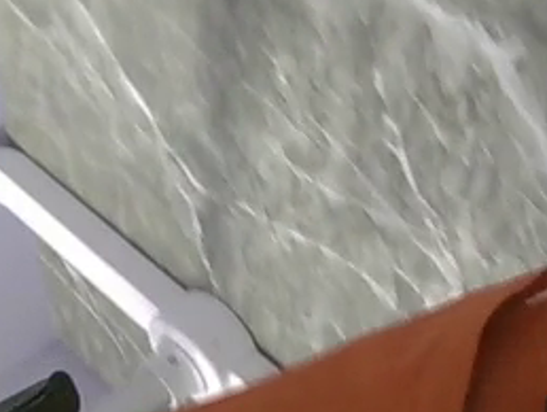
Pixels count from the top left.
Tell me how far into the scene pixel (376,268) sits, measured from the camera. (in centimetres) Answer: 31.1
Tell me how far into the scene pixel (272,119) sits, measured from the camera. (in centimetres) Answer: 30.8
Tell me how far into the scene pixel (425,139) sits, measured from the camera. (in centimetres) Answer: 25.6
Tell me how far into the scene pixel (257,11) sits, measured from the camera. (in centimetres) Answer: 28.2
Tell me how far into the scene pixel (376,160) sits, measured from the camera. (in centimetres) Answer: 27.9
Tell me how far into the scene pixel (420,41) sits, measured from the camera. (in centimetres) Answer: 23.7
